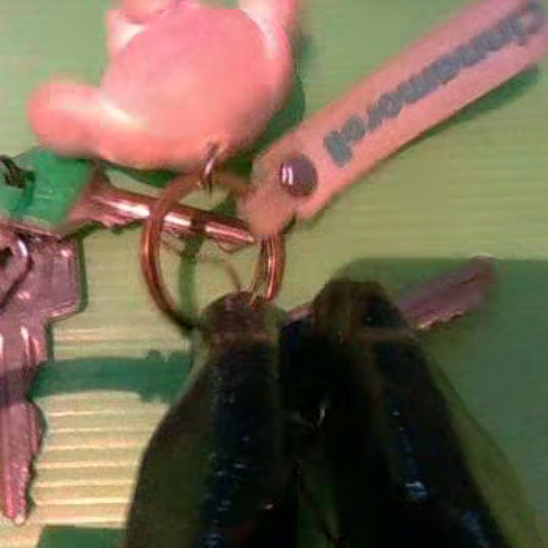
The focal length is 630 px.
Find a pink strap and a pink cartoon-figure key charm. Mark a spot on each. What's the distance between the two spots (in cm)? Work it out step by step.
Pink strap: at (497, 38), depth ≈ 11.4 cm
Pink cartoon-figure key charm: at (195, 80), depth ≈ 10.6 cm
Difference in the image plane ≈ 5.5 cm
Depth difference = 11.4 - 10.6 = 0.8 cm
Straight-line distance = √(difference in the image plane² + depth difference²) = √(5.5² + 0.8²) = 5.6 cm
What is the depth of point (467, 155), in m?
0.12
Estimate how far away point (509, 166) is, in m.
0.12
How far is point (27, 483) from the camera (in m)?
0.10
